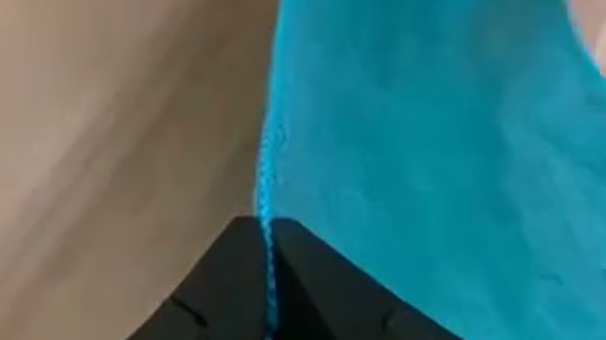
<question>In this image, which is closer: the surface at (485, 181) or the surface at (55, 166)?</question>
<answer>surface at (55, 166)</answer>
<question>Say how far the surface at (55, 166) is from the surface at (598, 25). Answer in centimetres.</question>
<answer>32.2</answer>
<question>Which is nearer to us in this shot, the surface at (171, 108) or the surface at (465, 25)?</question>
<answer>surface at (171, 108)</answer>
<question>Please estimate how far the surface at (181, 209) lies from the surface at (171, 108). Answer in centimetres.</question>
<answer>3.5</answer>
